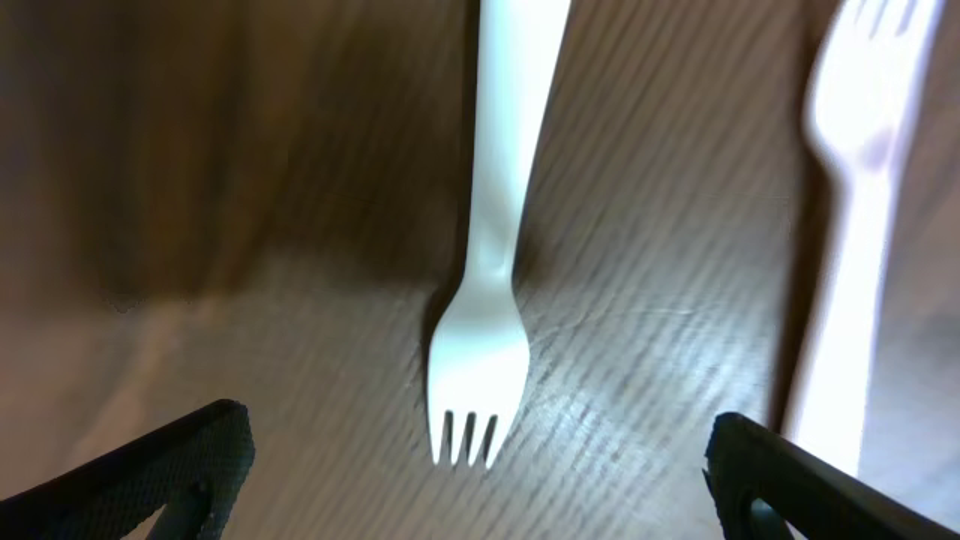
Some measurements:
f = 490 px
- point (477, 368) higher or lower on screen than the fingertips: higher
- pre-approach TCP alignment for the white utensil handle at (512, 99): right by 0.3 in and up by 2.3 in
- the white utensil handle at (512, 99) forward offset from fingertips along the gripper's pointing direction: 2.2 in
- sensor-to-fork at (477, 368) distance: 5.0 in
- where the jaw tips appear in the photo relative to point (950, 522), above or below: above
